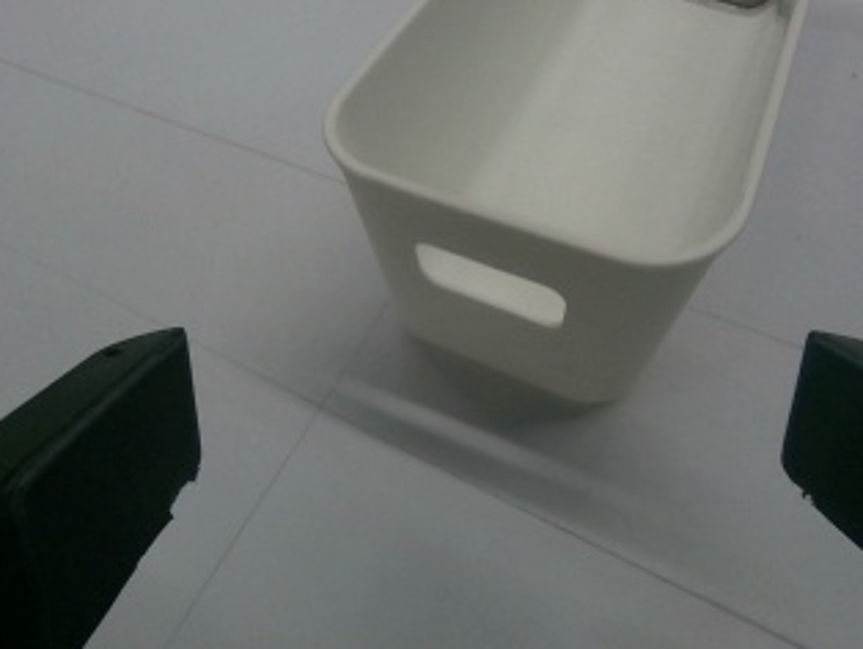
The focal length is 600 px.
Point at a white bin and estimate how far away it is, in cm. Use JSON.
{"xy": [548, 125], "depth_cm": 26.6}
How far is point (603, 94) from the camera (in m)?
0.273
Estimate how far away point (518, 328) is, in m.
0.169
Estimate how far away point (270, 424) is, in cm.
21.2
